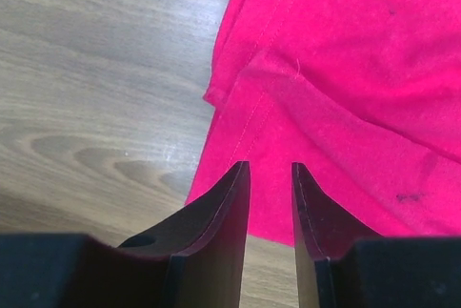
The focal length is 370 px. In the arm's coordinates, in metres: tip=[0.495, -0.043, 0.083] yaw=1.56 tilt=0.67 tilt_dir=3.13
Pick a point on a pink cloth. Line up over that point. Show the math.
Pink cloth: pixel (398, 54)
Going straight down, the gripper lands at: (274, 135)
Gap right in the image ≈ 0.067 m
Gap up in the image ≈ 0.044 m
Image right, in the arm's axes = (cos(yaw), sin(yaw)) = (cos(1.56), sin(1.56)) = (0.011, 1.000)
Image up, in the arm's axes = (-sin(yaw), cos(yaw)) = (-1.000, 0.011)
Move = gap right × image right + gap up × image up = 0.067 × (0.011, 1.000) + 0.044 × (-1.000, 0.011) = (-0.043, 0.067) m
Goal = tip + move = (0.495, -0.043) + (-0.043, 0.067) = (0.452, 0.024) m
Length of the move = √((-0.043)² + 0.067²) = 0.080 m
Lined up to begin with (within 0.02 m)? 0.080 ≥ 0.02, so no
